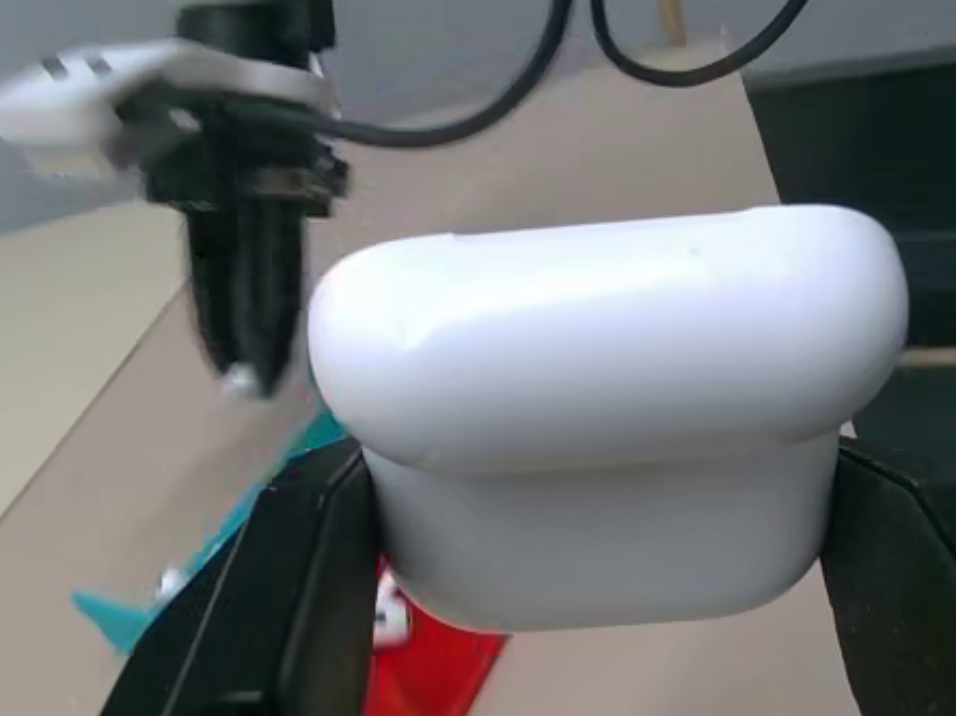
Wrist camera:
Query: With the gripper opened to 9 centimetres, will the case fit between the fingers? True or false?
Result: True.
Query: What's the distance from my viewpoint to the case? Use centimetres.
Result: 7.3
